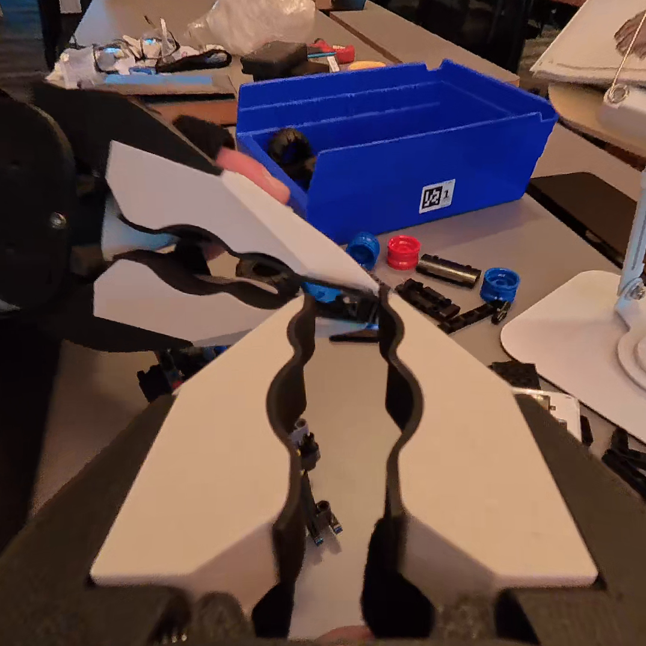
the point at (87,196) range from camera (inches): 7.2
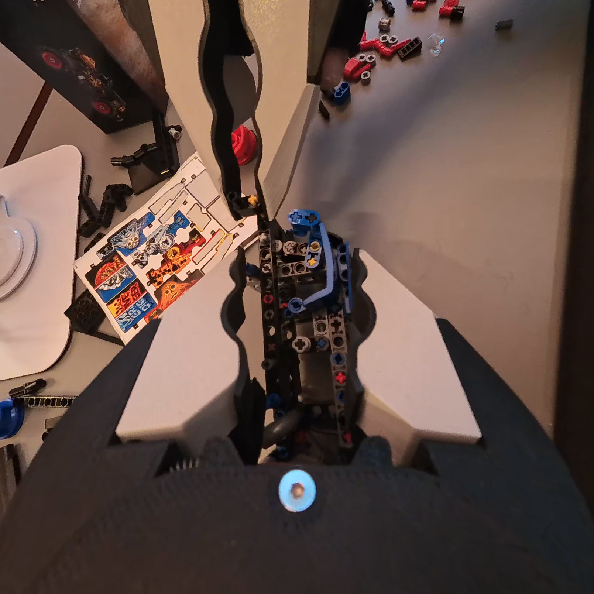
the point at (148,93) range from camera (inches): 10.1
